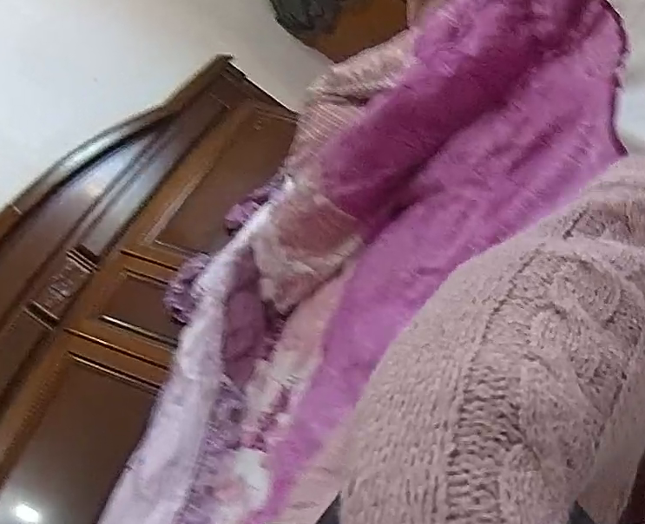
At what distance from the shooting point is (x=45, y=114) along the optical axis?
1757 millimetres

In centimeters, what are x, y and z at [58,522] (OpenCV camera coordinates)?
(-51.5, 46.0, 107.0)

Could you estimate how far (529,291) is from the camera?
152 mm

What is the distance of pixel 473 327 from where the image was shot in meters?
0.146

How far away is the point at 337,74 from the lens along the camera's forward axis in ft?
3.412

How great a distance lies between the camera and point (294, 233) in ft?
2.797

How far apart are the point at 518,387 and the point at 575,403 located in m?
0.014

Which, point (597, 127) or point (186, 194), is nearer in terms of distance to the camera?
point (597, 127)

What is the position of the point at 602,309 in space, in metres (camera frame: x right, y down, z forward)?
(0.068, 0.011, 0.147)

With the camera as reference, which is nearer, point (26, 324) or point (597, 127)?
point (597, 127)

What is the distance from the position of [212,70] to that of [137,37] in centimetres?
31.2

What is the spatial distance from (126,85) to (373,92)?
127.0cm

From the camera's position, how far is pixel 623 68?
441 millimetres

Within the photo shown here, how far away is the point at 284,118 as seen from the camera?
6.715 ft

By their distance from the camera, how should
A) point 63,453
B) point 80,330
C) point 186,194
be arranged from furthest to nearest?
point 186,194, point 80,330, point 63,453

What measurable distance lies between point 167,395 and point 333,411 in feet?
1.340

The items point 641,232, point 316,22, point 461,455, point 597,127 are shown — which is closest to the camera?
point 461,455

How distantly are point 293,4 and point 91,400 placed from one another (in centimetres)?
183.4

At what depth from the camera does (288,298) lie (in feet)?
2.978

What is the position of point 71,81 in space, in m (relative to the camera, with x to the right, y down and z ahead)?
(-0.798, -0.573, 1.868)

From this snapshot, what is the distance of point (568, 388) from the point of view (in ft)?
0.424

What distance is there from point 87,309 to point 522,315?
1.394m

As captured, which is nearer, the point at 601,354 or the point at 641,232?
the point at 601,354
